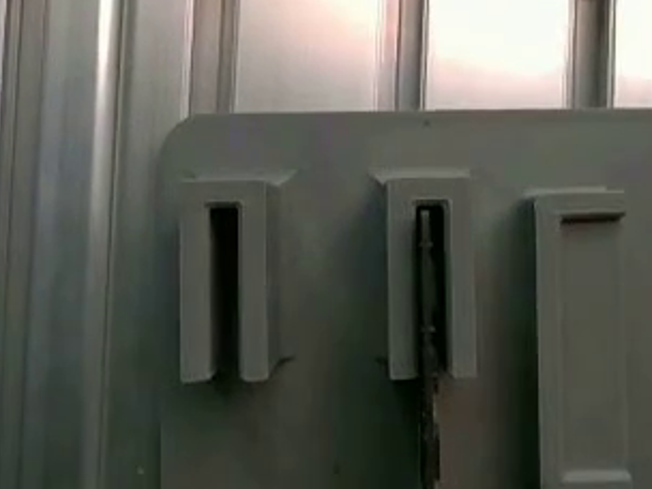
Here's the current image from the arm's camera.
Prompt: Guess how far the ram at pixel [430, 419] is from the lens. Measure in cm. Roughly is fine.
Response: 16 cm

Prompt: Would you say the slotted grey block at pixel [430, 279] or the spot at [638, 481] is farther from the camera?
Response: the spot at [638, 481]

Prompt: What depth does the camera see the spot at [633, 324] at (cm)? Roughly is fine.
Response: 17 cm

Prompt: At what distance from the camera does the spot at [230, 20] appear (cm)? Roughly is fine.
Response: 18 cm

Prompt: How far apart, point to point, are the spot at [230, 20] and the spot at [590, 239] (cm)? Roughly is fine.
Response: 9 cm

Prompt: How far is the spot at [590, 239] from where the picture was taken (cm)? Roughly is fine.
Response: 16 cm

